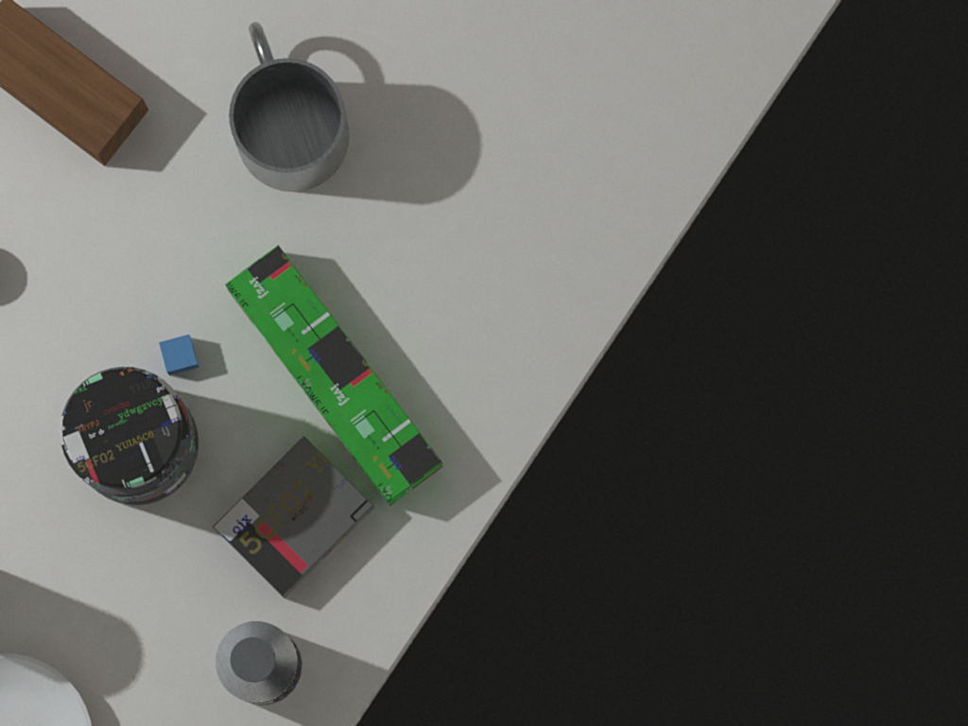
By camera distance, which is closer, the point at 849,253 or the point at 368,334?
the point at 368,334

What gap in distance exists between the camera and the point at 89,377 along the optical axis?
8.841ft

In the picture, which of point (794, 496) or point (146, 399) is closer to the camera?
point (146, 399)

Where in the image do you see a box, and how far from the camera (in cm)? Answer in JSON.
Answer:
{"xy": [334, 375], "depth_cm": 276.4}

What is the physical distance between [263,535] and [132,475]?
13.5 centimetres

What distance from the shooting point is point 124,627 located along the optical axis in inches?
109.59

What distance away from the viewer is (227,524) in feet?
9.071

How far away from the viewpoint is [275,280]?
9.091 ft

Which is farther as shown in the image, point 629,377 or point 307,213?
point 629,377

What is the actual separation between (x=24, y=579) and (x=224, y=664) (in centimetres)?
19.3

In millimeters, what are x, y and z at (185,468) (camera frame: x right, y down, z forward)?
(-207, 73, 2744)

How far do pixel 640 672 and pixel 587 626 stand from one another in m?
0.065

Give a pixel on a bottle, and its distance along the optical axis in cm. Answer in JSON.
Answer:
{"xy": [258, 663], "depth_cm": 264.7}

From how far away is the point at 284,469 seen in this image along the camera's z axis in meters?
2.769

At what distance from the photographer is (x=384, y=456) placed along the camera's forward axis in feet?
9.047

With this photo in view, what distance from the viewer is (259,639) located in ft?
8.691

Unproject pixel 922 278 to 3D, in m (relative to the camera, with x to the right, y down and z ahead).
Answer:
(0.408, -0.079, 3.677)

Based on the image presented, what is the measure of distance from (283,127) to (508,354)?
22.8cm

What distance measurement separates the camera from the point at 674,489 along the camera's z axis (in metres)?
3.656
